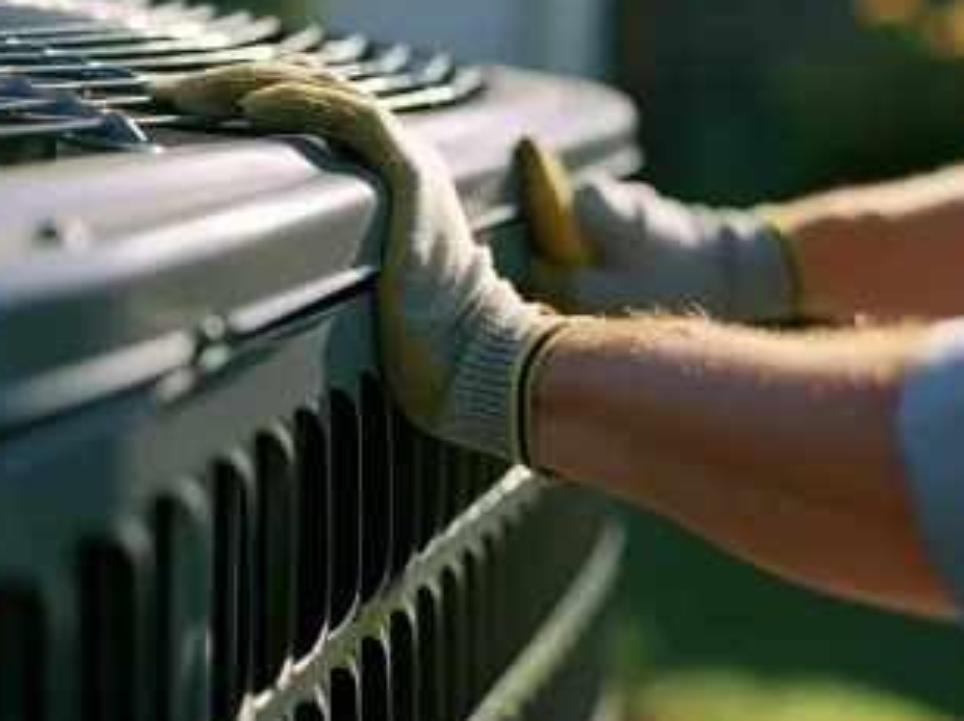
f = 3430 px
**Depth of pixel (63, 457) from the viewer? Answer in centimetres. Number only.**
111.5

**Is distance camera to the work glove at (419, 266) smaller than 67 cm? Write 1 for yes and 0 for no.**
0

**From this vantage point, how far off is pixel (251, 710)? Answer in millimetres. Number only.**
1283

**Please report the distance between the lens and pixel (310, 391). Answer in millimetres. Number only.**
1308

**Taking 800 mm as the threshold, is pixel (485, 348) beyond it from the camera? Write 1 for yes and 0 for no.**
1

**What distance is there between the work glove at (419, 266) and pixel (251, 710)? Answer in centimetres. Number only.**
21.6

